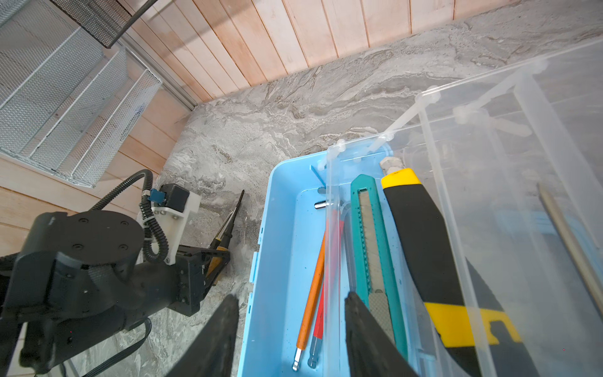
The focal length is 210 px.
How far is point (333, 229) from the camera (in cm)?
19.5
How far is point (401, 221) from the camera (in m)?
0.171
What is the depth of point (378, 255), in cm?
17.3
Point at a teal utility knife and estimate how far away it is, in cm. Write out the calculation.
Pixel: (375, 278)
Edges: (355, 272), (392, 265)
Size in the image = √((392 − 355)² + (272 − 265)²) = 38 px
Actual size ≈ 2.9 cm
Distance from the camera = focal length × actual size / size in the image = 210 × 2.9 / 38 = 16.0 cm
